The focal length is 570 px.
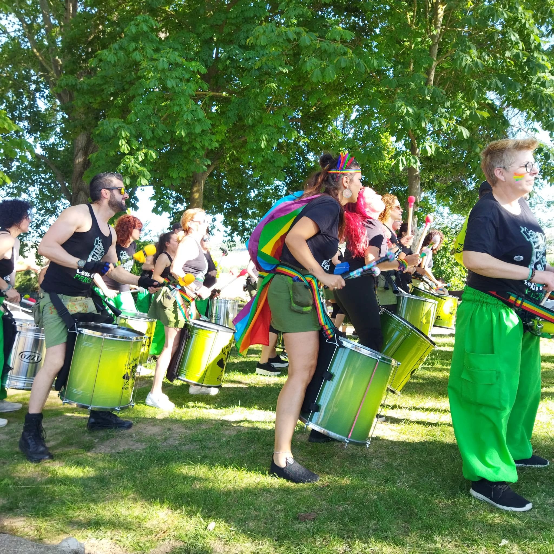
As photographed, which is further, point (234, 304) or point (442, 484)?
point (234, 304)

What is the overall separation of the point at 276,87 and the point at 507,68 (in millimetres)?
4516

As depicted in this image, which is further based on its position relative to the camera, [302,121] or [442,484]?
[302,121]

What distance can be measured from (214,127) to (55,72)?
255 inches

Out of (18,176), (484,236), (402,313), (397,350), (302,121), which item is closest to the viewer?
(484,236)

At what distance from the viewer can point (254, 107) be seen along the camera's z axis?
1167 centimetres

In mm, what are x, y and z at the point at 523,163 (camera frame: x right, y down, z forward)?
(1404, -645, 3240)

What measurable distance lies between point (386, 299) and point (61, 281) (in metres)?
3.36

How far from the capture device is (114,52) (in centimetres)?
1101

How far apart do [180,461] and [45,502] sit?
0.92 metres

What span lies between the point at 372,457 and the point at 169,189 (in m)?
10.1

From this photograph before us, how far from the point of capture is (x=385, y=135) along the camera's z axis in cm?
1182

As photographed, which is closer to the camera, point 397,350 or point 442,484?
point 442,484

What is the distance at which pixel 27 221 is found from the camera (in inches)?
202

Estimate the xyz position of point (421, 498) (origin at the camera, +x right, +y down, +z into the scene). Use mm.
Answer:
(818, 1255, 3221)

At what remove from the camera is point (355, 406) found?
351cm

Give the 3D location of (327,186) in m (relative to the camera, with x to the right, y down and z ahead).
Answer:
(0.33, -0.59, 3.69)

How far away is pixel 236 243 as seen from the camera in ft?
66.5

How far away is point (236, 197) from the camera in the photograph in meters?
17.6

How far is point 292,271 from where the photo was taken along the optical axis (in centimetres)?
349

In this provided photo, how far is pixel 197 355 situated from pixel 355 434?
220 cm

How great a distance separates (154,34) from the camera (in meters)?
11.2

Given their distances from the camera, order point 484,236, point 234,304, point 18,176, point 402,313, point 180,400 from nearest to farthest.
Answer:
point 484,236 < point 180,400 < point 402,313 < point 234,304 < point 18,176
